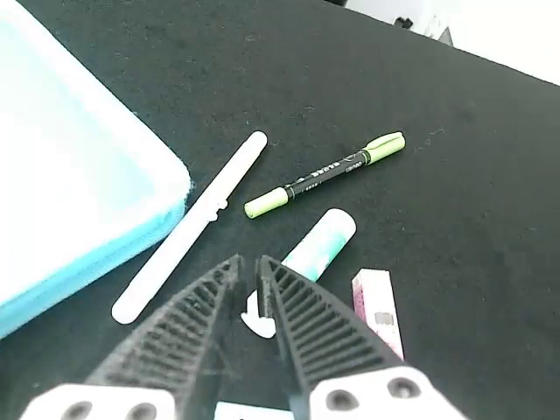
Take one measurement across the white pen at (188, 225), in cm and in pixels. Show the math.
True span ≈ 1.2 cm
Edge pixels: (181, 220), (199, 234)
Span in pixels = √((199 - 181)² + (234 - 220)²) = 23 px
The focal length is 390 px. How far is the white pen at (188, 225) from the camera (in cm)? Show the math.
Depth = focal length × true span / span in pixels = 390 × 1.2 / 23 = 20.3 cm
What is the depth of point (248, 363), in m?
0.183
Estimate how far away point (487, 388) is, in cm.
20.3
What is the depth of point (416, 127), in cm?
29.9
